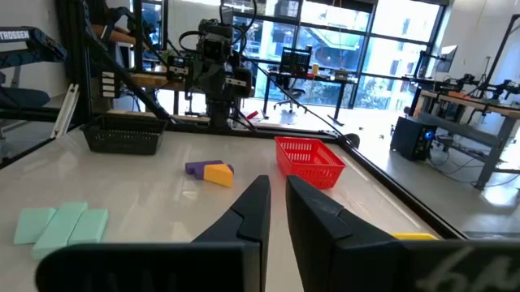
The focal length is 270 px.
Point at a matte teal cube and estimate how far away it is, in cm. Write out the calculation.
Position in the image: (87, 234)
Endpoints: (77, 223), (103, 232)
Apparent span = √((103 − 77)² + (232 − 223)²) = 28 px
Real span ≈ 3.4 cm
Distance from the camera = focal length × real span / apparent span = 270 × 3.4 / 28 = 32.8 cm
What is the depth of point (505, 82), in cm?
313.3
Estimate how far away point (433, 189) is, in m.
2.510
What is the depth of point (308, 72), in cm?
373.3
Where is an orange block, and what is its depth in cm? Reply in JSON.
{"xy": [217, 171], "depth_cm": 48.1}
